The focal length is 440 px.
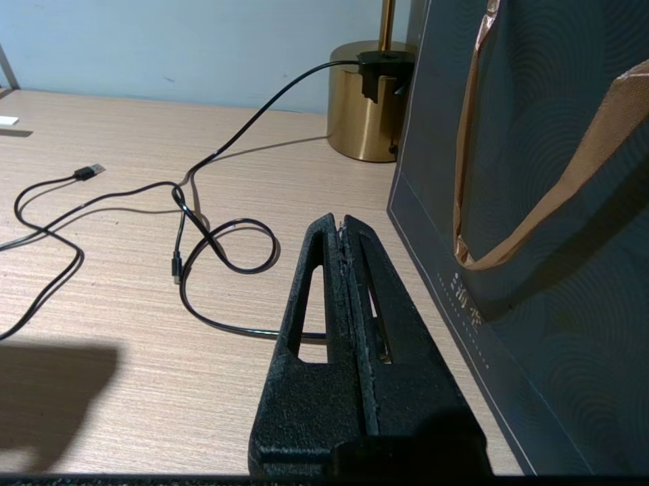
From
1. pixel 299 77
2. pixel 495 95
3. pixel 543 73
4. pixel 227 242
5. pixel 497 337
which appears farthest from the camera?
pixel 299 77

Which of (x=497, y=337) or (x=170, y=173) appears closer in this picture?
(x=497, y=337)

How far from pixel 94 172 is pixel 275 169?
0.202 meters

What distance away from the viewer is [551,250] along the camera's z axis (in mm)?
230

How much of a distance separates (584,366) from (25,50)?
2.410 feet

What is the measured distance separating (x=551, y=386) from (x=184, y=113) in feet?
1.751

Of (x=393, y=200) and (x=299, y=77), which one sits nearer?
(x=393, y=200)

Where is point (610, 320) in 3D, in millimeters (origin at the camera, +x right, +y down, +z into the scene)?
(127, 35, 200)

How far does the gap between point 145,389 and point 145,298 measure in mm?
85

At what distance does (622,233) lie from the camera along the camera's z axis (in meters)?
0.187

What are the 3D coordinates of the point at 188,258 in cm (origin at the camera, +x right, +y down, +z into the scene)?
(-12.2, 1.4, 38.9)

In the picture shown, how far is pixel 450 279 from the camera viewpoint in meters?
0.343

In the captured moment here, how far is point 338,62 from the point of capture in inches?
19.18

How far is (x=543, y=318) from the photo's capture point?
245mm

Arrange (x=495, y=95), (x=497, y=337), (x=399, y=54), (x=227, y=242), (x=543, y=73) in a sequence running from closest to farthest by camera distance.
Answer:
(x=543, y=73)
(x=495, y=95)
(x=497, y=337)
(x=227, y=242)
(x=399, y=54)

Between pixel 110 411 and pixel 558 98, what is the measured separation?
0.318 m

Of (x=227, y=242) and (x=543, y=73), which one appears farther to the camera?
(x=227, y=242)

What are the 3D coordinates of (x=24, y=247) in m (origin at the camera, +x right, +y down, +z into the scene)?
(-0.278, 0.004, 0.392)

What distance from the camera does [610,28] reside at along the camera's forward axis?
0.179 metres

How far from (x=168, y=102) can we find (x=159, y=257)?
0.315 m

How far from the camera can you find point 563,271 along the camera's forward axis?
0.224m

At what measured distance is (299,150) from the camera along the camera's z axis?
537mm

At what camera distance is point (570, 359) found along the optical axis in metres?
0.229
